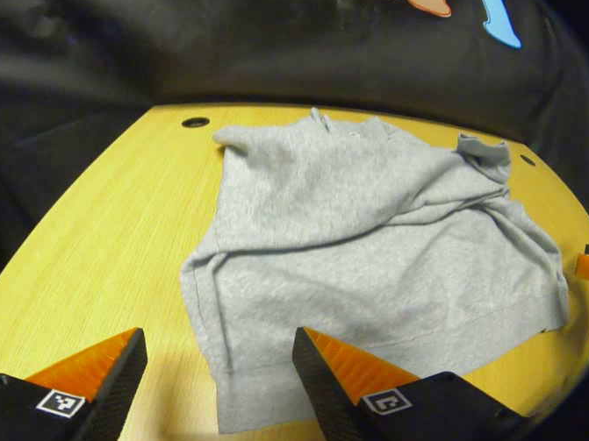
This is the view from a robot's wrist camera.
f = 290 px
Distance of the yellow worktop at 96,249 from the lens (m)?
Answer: 0.232 m
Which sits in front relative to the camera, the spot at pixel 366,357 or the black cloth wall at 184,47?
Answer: the spot at pixel 366,357
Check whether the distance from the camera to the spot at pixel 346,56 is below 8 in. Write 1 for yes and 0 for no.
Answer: 0
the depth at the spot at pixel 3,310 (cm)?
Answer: 14.7 cm
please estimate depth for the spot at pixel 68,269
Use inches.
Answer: 8.1 in
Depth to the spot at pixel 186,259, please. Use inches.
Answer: 8.7 in
